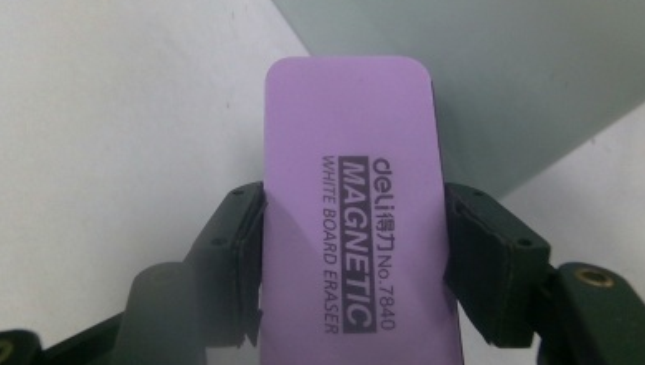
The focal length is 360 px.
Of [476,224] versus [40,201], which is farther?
[40,201]

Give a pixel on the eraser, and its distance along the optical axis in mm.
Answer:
[352, 213], 85 mm

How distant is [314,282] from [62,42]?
0.182 meters

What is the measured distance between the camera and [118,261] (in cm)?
13.4

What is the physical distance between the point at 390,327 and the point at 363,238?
2.0 cm

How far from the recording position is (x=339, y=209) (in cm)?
8.6

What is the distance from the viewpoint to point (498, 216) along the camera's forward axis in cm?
7.6

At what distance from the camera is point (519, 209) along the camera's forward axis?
0.490 ft

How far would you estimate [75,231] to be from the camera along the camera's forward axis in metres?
0.138

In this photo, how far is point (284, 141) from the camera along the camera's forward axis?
0.091 metres

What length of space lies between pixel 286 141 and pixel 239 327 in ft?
0.145

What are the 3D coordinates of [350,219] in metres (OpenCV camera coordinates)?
(0.007, 0.009, 0.085)

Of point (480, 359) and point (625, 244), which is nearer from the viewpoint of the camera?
point (480, 359)

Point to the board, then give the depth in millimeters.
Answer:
[508, 63], 105 millimeters

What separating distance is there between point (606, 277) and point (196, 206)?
0.423ft

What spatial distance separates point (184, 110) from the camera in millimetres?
162

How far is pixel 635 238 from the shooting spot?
14.6 cm

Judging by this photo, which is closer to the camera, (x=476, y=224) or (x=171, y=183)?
(x=476, y=224)

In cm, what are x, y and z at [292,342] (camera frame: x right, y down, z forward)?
(-0.7, 3.5, 7.8)
